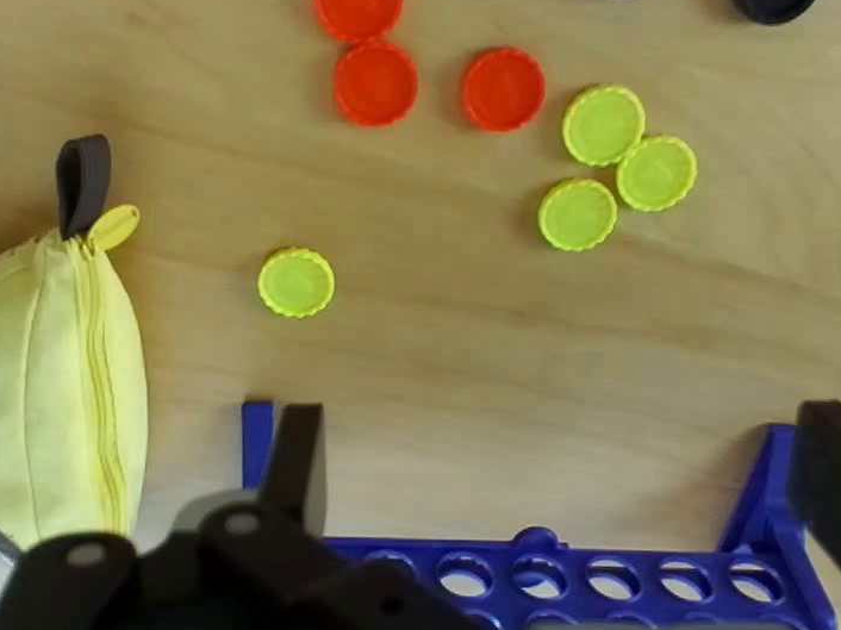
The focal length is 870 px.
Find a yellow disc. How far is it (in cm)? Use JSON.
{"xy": [603, 116], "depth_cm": 33.7}
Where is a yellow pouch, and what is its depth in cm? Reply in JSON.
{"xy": [31, 366], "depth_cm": 34.5}
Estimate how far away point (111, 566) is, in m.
0.104
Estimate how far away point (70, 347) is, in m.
0.344
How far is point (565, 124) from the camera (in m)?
0.339
